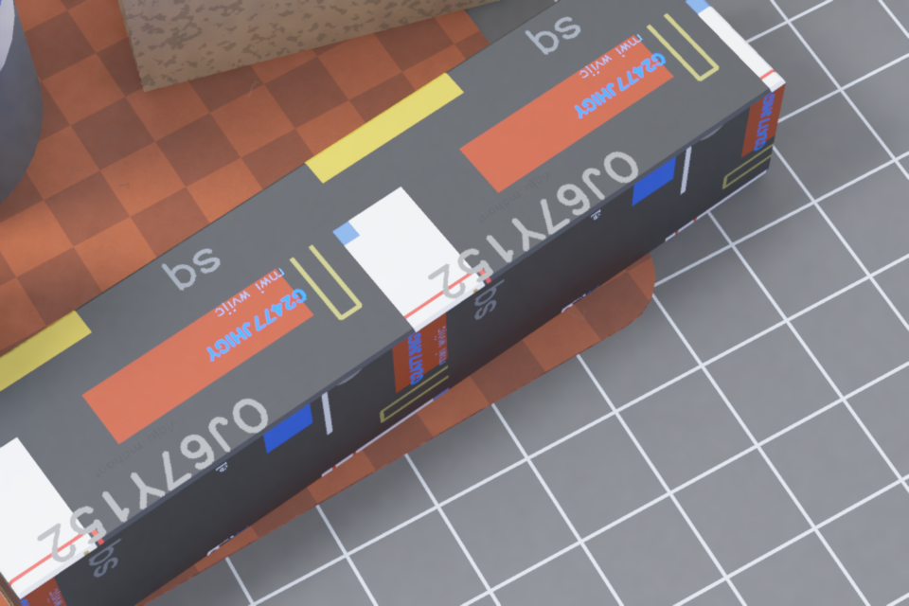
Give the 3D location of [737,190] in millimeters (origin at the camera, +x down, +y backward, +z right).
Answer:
(-27, -564, 67)

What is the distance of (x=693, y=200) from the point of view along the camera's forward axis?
0.55m

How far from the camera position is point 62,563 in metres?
0.48

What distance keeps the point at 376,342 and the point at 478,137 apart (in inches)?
2.18

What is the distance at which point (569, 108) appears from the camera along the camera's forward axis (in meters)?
0.53

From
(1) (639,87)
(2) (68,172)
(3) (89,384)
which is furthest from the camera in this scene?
(2) (68,172)

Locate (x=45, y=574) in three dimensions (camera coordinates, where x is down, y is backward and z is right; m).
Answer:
(0.055, -0.480, -0.083)

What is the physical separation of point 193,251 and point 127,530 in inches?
2.56

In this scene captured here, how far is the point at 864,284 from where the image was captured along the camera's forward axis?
555 mm

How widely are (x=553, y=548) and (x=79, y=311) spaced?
0.12m

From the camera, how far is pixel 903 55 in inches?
23.01

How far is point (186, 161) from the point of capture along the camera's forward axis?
572 mm

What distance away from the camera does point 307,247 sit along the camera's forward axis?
1.688ft

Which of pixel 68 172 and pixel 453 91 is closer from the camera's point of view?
pixel 453 91

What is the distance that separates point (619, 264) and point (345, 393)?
0.268 ft

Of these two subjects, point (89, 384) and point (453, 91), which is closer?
point (89, 384)

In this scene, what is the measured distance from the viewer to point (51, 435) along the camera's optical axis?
1.623ft

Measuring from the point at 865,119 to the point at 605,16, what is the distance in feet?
0.25

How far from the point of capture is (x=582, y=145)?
526 mm

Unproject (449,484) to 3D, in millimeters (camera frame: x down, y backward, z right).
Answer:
(41, -533, -1)

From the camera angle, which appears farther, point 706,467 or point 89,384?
point 706,467

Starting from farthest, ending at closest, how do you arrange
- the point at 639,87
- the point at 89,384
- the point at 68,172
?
the point at 68,172 → the point at 639,87 → the point at 89,384
